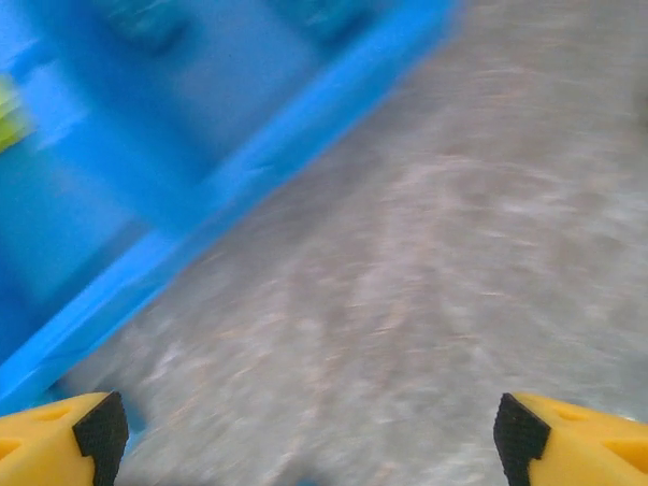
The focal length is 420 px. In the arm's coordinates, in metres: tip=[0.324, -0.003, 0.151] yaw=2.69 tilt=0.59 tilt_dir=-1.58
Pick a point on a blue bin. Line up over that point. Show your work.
Blue bin: pixel (173, 115)
Spot straight below the gripper: (380, 339)
Offset right in the picture ≈ -0.124 m
Offset up in the picture ≈ 0.133 m
Picture right, in the arm's axes = (cos(yaw), sin(yaw)) = (cos(2.69), sin(2.69)) = (-0.900, 0.436)
Picture up, in the arm's axes = (-sin(yaw), cos(yaw)) = (-0.436, -0.900)
Move = offset right · picture right + offset up · picture up = -0.124 · (-0.900, 0.436) + 0.133 · (-0.436, -0.900) = (0.054, -0.174) m
New position = tip + move = (0.324, -0.003) + (0.054, -0.174) = (0.378, -0.177) m
Length of the move = √(0.054² + (-0.174)²) = 0.182 m
Lined up to begin with (within 0.02 m)? 0.182 ≥ 0.02, so no
